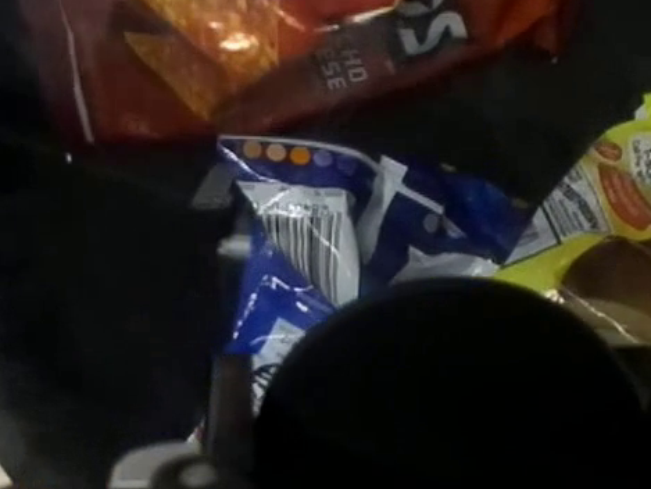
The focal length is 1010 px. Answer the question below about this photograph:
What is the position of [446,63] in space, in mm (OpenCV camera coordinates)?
(31, -47, 268)

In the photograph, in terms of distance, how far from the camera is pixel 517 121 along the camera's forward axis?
0.30 metres

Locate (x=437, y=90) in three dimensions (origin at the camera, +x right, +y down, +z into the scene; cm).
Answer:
(3.1, -4.3, 29.3)

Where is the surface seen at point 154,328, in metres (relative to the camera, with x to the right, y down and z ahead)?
(-0.054, 0.026, 0.312)

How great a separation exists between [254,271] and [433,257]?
50mm

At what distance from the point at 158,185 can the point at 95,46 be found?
5.3 cm

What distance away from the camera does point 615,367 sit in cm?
15.1

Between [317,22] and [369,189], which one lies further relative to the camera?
[369,189]

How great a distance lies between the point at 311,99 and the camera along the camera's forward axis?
0.27m

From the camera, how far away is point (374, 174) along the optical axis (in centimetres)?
28.1

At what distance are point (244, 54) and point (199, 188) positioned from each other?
0.216ft

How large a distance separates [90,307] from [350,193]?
3.64 inches

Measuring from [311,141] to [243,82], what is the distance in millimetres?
37

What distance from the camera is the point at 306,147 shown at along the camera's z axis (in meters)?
0.27

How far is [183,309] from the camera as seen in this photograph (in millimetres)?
311

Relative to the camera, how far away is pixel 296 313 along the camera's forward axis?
0.908 feet

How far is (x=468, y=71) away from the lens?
0.955ft

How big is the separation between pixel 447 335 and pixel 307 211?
4.81 inches

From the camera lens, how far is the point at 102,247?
0.30 meters

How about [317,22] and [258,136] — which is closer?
[317,22]
